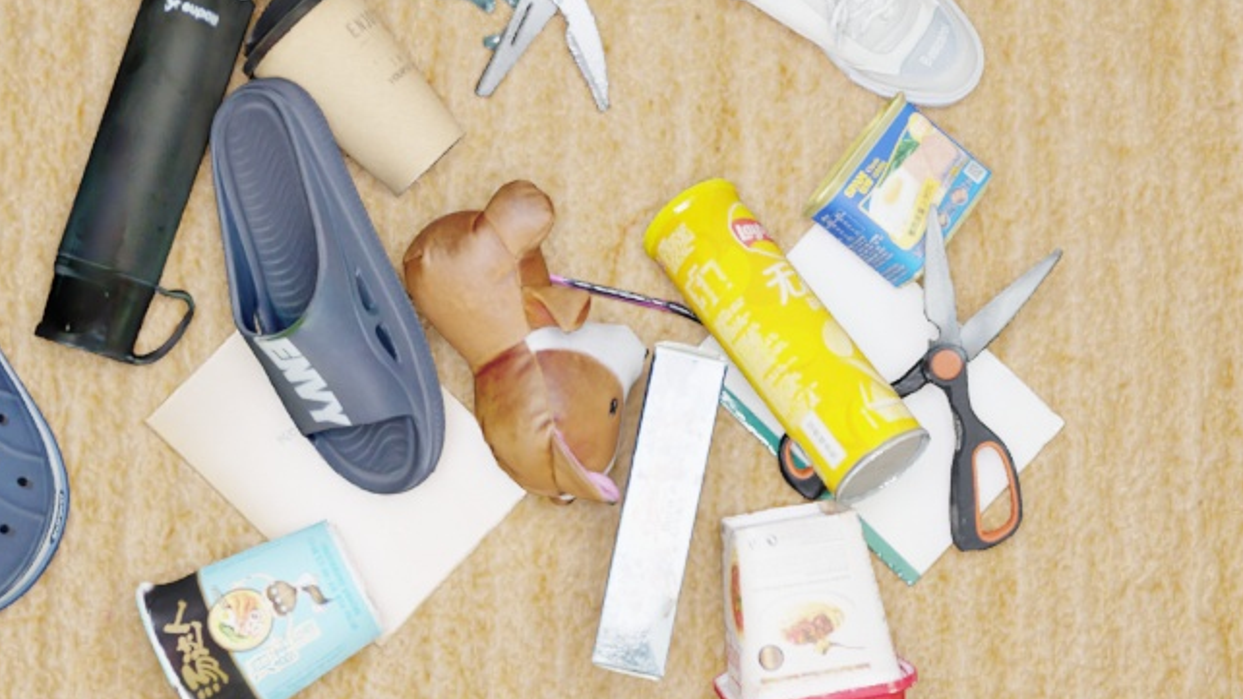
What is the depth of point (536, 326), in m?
1.02
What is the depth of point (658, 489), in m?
1.03
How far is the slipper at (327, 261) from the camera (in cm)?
106.8
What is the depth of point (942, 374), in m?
1.11
